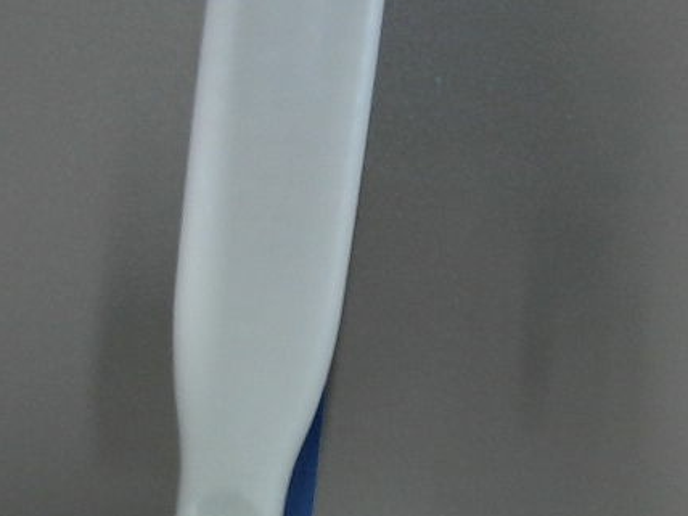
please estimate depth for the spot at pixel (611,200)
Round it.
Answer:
Estimated at 0.22 m.
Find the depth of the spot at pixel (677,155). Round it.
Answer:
It's 0.22 m away.
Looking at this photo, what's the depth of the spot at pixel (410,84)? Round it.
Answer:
Roughly 0.22 m from the viewpoint.
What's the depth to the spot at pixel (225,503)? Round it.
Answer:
Roughly 0.21 m.
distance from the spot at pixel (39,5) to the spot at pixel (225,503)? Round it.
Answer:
Around 0.15 m.
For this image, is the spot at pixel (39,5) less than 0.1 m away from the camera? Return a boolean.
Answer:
false
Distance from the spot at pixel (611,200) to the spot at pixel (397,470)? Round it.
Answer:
Somewhere around 0.10 m.
